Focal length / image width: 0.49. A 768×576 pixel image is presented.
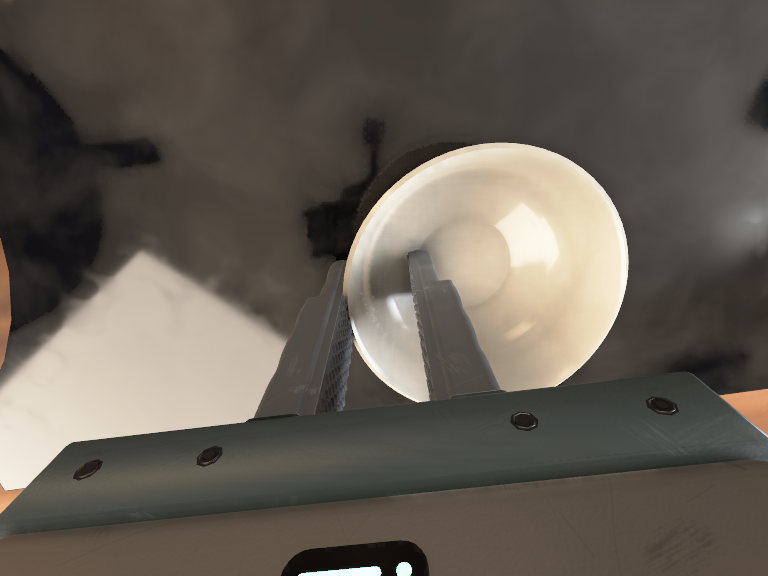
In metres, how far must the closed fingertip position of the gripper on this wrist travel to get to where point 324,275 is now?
0.033

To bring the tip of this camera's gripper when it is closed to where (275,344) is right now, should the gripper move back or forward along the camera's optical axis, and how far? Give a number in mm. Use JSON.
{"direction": "forward", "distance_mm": 23}

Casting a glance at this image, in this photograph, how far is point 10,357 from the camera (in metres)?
0.230

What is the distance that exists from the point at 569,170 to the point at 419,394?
117 millimetres

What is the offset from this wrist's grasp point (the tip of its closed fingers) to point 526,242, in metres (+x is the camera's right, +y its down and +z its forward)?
(0.075, -0.017, -0.008)

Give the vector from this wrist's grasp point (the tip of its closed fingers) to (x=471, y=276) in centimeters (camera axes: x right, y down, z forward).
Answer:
(4.8, 0.0, 0.2)

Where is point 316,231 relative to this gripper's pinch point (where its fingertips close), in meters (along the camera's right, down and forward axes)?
(-0.035, -0.024, -0.001)

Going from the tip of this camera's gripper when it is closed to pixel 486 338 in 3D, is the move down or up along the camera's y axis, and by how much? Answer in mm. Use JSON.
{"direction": "down", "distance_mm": 34}

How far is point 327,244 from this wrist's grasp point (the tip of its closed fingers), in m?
0.035

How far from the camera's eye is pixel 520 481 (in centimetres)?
6.1

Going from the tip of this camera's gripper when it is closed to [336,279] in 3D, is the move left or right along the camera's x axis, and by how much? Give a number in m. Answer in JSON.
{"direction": "left", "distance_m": 0.021}

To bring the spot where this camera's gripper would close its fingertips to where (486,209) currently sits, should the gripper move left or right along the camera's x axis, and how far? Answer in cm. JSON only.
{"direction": "right", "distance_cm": 5.2}

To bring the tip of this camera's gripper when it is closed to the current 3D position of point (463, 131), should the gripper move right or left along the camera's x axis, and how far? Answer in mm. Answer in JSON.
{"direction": "right", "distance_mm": 40}

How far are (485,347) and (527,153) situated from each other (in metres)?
0.107

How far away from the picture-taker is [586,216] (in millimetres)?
169

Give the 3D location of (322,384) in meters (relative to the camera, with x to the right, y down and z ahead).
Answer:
(-0.017, 0.027, 0.108)

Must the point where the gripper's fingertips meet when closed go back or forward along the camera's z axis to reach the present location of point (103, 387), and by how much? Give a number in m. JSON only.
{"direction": "forward", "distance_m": 0.031}

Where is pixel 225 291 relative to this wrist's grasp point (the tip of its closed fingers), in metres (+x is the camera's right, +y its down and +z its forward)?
(-0.089, 0.008, 0.010)

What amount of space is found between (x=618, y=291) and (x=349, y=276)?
0.118 meters

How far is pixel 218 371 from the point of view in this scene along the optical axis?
237 mm
